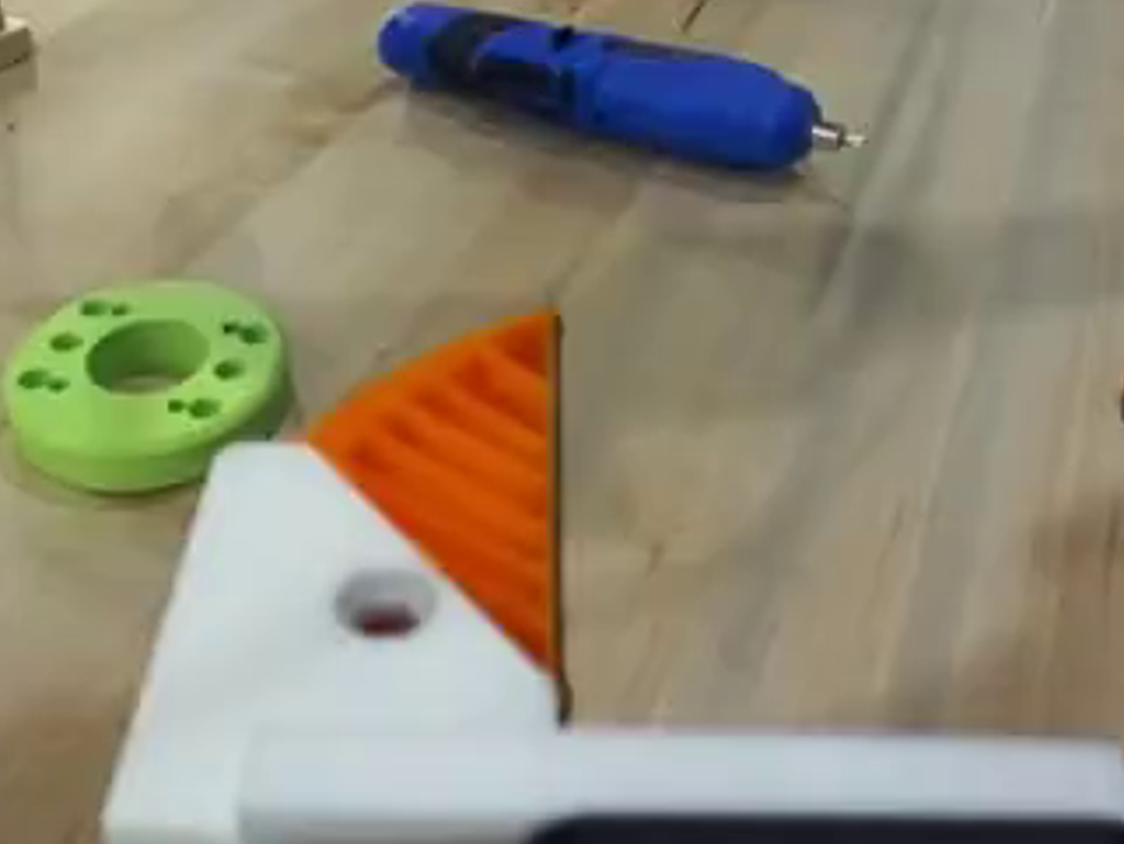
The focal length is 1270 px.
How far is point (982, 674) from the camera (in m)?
0.35
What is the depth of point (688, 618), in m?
0.36
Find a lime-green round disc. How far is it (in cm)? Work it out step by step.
Position in the image: (145, 379)
Endpoints: (5, 388), (285, 388)
Span in the image = 285 − 5 = 280 px
Real span ≈ 8.7 cm
Depth = focal length × real span / span in the image = 1270 × 8.7 / 280 = 39.5 cm
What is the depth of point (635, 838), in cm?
9.6
